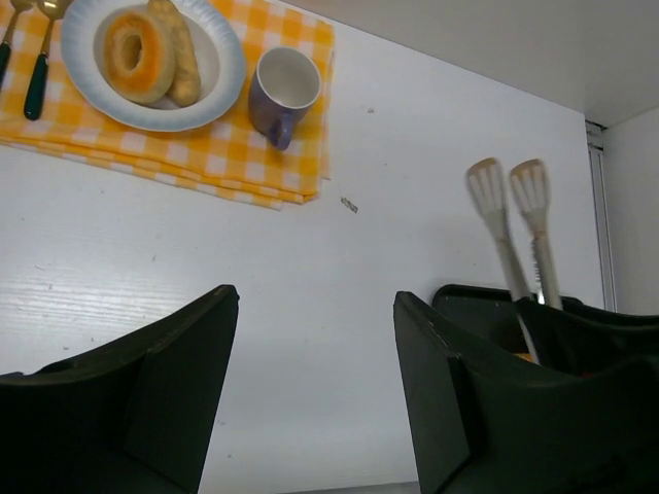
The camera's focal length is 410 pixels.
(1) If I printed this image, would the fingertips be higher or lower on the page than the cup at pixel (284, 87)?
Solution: In the image, the fingertips appear lower than the cup at pixel (284, 87).
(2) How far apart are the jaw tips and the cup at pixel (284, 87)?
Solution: Distance is 44.1 centimetres.
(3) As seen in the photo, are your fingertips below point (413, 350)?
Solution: No.
